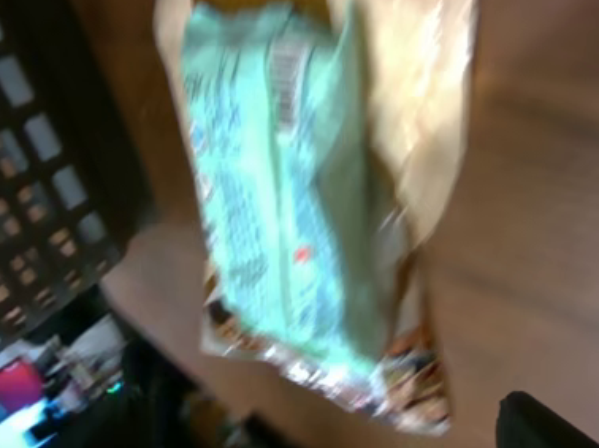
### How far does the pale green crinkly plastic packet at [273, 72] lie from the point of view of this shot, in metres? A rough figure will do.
Roughly 0.15 metres from the viewpoint.

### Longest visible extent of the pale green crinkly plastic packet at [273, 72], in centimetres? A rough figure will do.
About 12 centimetres.

